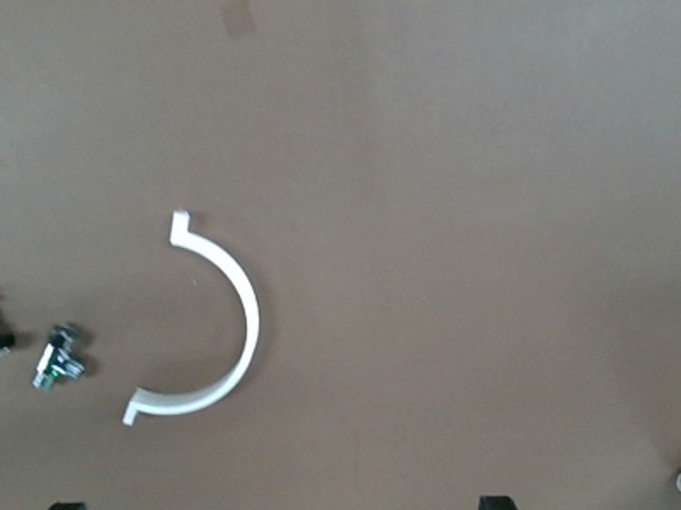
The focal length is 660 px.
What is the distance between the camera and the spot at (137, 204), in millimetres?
562 mm
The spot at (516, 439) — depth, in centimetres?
60.3 cm
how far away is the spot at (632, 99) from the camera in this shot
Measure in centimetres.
55.1 cm
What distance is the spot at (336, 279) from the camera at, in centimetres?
57.5 cm
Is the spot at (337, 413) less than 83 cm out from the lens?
Yes
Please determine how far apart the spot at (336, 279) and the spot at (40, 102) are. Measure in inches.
11.4 in
